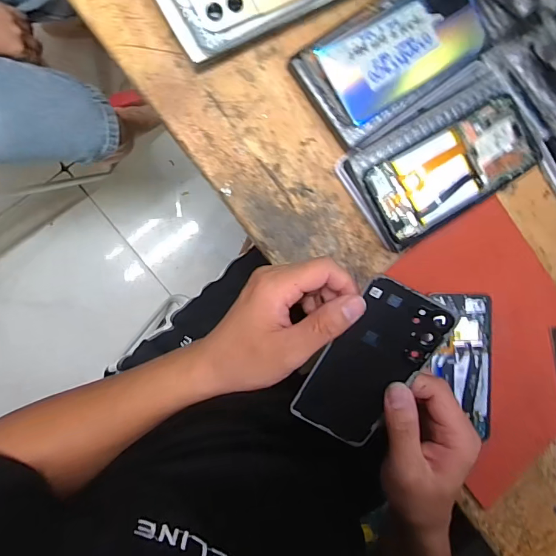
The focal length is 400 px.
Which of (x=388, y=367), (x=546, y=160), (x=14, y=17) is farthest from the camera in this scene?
(x=14, y=17)

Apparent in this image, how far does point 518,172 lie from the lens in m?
0.360

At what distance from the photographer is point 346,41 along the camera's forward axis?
0.333 m

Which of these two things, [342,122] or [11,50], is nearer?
[342,122]

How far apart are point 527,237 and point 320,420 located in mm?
281

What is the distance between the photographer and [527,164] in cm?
36.1

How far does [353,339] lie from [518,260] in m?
0.216

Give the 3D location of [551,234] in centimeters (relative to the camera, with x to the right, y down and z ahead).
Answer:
(28.0, -4.5, 40.5)

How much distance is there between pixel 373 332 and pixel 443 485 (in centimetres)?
11.7

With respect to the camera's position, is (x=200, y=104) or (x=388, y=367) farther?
(x=200, y=104)

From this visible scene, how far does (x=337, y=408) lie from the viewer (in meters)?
0.320

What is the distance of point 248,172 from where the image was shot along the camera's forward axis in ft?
1.167

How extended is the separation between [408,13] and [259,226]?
0.226 m

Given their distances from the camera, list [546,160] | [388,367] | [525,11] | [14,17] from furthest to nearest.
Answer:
[14,17] > [546,160] > [525,11] > [388,367]

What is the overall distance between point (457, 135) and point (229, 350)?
27.1 centimetres

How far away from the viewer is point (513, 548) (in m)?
0.398

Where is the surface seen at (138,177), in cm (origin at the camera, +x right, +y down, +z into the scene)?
(-34.4, -25.0, 98.1)

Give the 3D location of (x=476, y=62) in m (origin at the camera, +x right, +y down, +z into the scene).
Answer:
(0.187, -0.204, 0.370)

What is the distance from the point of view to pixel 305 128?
36.5 cm

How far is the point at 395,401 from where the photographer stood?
0.291 metres

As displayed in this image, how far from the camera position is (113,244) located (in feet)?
3.260

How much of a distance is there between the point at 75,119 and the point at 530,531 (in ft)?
2.367

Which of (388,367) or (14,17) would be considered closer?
(388,367)
